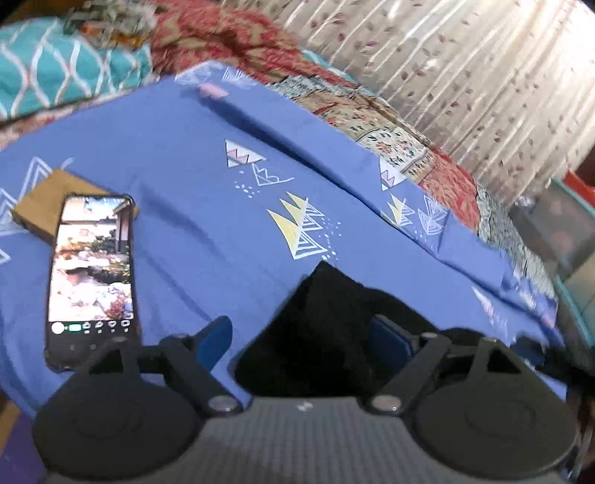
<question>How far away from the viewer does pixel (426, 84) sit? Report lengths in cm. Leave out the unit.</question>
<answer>103.3</answer>
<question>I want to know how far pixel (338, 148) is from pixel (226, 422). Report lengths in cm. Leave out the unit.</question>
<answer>58.5</answer>
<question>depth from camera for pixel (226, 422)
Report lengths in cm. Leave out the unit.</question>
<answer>5.2</answer>
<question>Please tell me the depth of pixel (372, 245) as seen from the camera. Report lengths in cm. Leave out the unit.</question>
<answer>43.5</answer>
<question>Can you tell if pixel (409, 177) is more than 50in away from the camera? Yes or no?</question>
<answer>No.</answer>
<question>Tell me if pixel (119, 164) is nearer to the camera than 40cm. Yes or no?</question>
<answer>Yes.</answer>
